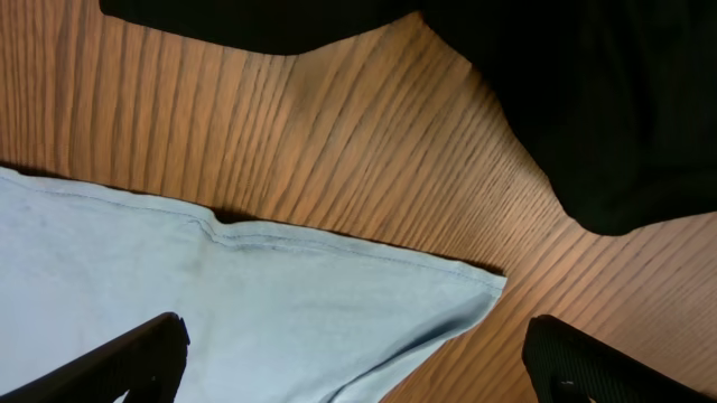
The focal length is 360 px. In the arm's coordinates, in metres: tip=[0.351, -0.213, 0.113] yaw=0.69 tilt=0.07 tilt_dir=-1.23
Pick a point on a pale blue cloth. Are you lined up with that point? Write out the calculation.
Pale blue cloth: pixel (319, 311)
Going straight down, the gripper lands at: (362, 161)
Gap right in the image ≈ -0.028 m
Gap up in the image ≈ -0.111 m
Image right, in the arm's axes = (cos(yaw), sin(yaw)) = (cos(0.69), sin(0.69)) = (0.771, 0.637)
Image up, in the arm's axes = (-sin(yaw), cos(yaw)) = (-0.637, 0.771)
Move = gap right × image right + gap up × image up = -0.028 × (0.771, 0.637) + (-0.111) × (-0.637, 0.771) = (0.049, -0.103) m
New position = tip + move = (0.351, -0.213) + (0.049, -0.103) = (0.400, -0.316) m
Length of the move = √(0.049² + (-0.103)²) = 0.114 m
Lined up (within 0.02 m)? 0.114 ≥ 0.02, so no
